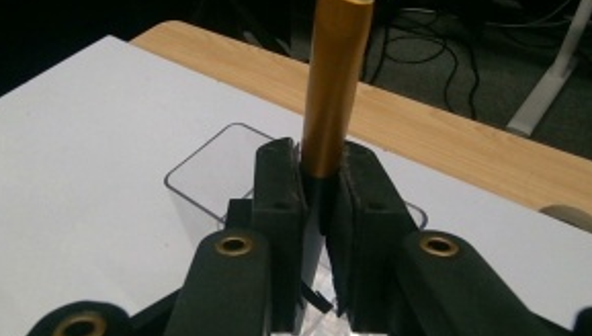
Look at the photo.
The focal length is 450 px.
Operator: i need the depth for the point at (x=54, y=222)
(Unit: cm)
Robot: Roughly 36 cm from the viewpoint.
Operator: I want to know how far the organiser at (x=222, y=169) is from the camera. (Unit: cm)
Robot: Its depth is about 27 cm.
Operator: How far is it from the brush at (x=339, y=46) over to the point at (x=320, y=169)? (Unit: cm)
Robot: The distance is about 3 cm.
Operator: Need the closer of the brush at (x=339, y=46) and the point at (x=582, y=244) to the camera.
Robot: The nearer one is the brush at (x=339, y=46).
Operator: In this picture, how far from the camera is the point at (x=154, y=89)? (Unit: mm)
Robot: Roughly 477 mm from the viewpoint.
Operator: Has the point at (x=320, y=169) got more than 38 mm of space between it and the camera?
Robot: yes
